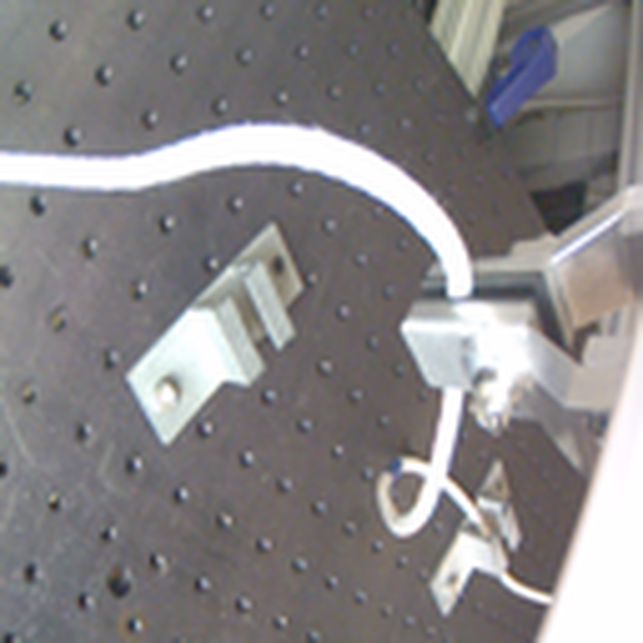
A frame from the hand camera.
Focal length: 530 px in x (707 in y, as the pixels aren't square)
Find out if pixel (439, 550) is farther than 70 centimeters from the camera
No.
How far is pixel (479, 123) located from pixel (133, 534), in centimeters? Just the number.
29.6
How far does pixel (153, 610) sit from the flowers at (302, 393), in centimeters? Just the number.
No flowers in this image.
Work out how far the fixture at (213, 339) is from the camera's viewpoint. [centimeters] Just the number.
21.9
